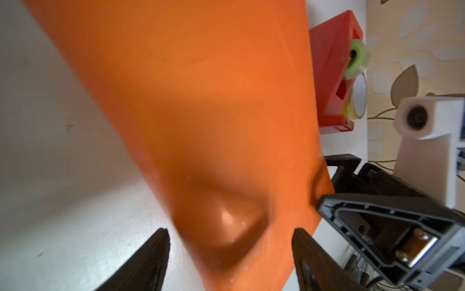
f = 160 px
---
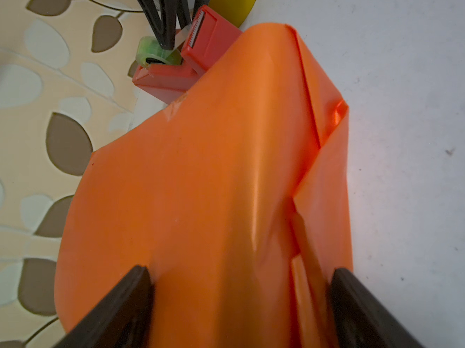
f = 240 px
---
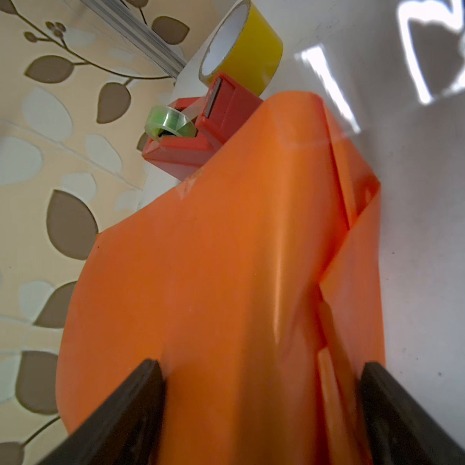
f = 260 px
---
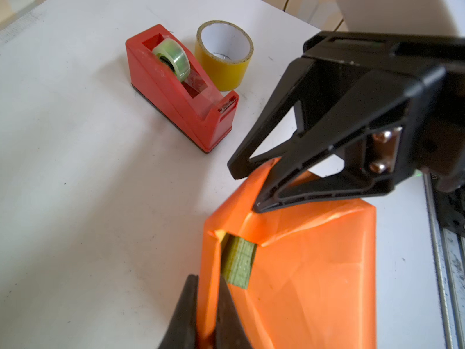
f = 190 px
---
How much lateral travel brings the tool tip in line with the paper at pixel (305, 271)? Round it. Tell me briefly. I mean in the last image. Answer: Best guess: 0.06 metres right.
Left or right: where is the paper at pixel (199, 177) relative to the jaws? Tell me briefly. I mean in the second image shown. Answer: Left, that's it.
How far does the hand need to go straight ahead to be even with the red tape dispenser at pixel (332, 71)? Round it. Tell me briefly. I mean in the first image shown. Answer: Looks like 0.18 metres.
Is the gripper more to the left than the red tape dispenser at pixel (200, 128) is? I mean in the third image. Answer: nope
